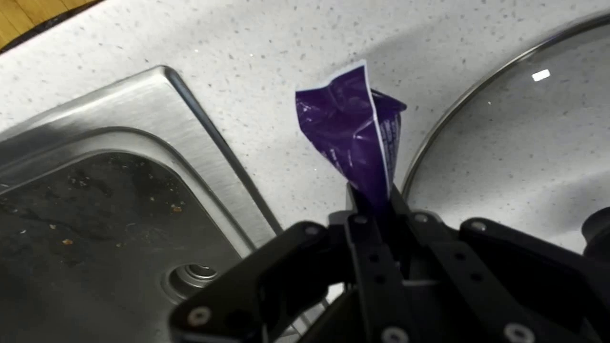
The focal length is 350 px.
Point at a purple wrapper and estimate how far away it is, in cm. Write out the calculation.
Position in the image: (340, 119)
Edges: (328, 160), (394, 98)
Span in pixels = √((394 − 328)² + (160 − 98)²) = 91 px
Physical span ≈ 3.7 cm
Distance = focal length × physical span / span in pixels = 350 × 3.7 / 91 = 14.2 cm
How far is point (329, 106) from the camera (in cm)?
14.2
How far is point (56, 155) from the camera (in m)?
0.255
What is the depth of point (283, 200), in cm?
27.9
